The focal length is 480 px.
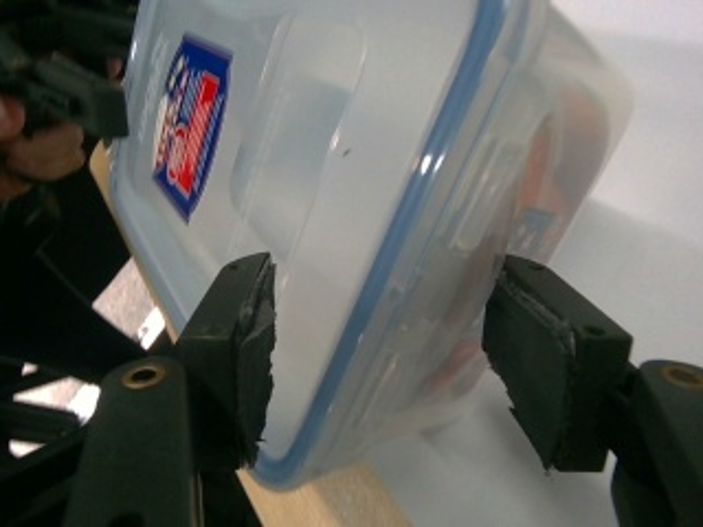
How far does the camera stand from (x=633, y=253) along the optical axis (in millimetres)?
147

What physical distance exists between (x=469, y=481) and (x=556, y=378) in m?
0.09

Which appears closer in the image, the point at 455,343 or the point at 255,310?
the point at 255,310

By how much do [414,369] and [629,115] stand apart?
120 mm

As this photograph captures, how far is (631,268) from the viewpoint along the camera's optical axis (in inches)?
5.71

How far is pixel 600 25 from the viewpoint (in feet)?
0.61

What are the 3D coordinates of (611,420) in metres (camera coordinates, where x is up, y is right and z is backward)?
(-0.023, 0.038, -0.070)

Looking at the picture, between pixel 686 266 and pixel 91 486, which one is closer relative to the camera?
pixel 91 486

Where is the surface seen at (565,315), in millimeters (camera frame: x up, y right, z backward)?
(-8, 33, -75)

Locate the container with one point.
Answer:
(348, 165)

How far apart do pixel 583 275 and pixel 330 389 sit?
0.330 feet

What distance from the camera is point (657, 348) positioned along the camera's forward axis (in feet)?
0.44

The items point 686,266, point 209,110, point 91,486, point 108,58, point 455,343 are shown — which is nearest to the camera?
point 91,486

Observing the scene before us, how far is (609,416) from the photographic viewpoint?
70 mm

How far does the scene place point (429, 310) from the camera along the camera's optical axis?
3.70 inches

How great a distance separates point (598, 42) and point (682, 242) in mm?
88

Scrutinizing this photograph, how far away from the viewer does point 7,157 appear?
0.27 metres

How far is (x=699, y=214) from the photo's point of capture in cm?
14.1
